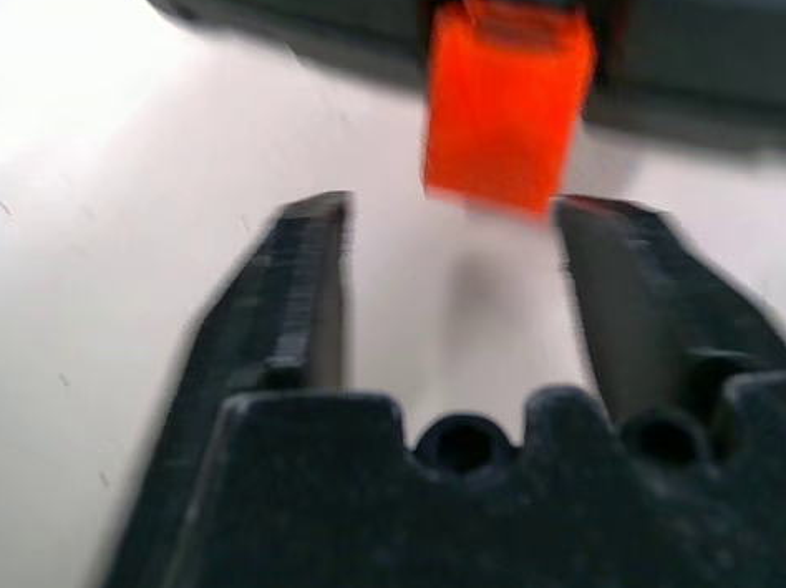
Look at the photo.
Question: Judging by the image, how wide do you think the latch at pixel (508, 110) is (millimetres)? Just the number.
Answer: 27

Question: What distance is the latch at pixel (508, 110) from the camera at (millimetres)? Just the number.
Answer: 113

